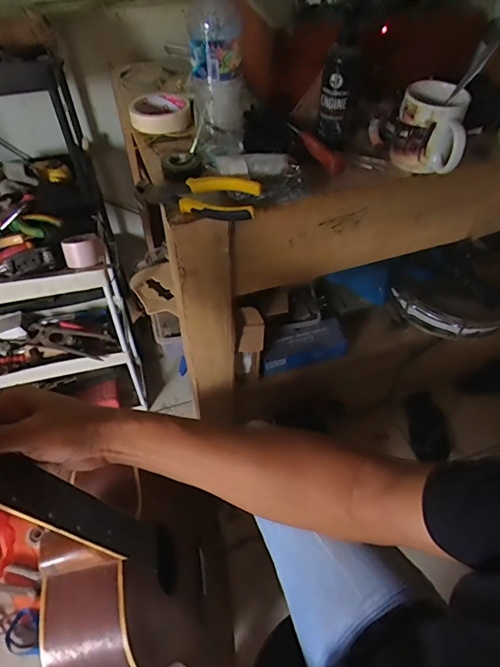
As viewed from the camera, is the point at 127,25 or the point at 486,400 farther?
the point at 486,400

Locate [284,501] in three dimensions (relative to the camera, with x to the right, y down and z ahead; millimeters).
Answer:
(31, 150, 390)

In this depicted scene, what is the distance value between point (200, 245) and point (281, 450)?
0.30 m

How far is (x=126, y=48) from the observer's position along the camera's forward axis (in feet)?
2.87

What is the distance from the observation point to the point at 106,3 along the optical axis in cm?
82.4

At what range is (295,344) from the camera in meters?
0.91

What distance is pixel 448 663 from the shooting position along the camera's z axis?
0.26 meters

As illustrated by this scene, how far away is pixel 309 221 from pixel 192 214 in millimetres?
174

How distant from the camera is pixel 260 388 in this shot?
3.015 ft

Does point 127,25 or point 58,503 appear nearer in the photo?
point 58,503

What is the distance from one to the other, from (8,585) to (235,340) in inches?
29.50

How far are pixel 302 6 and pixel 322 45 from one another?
6.9 centimetres

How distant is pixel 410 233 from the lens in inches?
28.05

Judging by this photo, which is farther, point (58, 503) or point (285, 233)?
point (285, 233)

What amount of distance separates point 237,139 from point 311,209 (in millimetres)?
144

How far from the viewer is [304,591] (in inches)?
22.31

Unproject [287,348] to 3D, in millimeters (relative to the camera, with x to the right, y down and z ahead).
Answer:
(78, 32, 905)

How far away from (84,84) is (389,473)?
3.130ft

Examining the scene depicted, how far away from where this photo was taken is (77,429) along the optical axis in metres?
0.36

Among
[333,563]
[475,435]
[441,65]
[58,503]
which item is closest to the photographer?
[58,503]

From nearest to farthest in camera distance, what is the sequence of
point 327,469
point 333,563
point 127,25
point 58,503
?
point 327,469
point 58,503
point 333,563
point 127,25

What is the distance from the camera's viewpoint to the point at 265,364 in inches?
35.25

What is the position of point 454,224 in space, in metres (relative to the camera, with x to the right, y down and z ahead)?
(0.339, -0.181, 0.727)
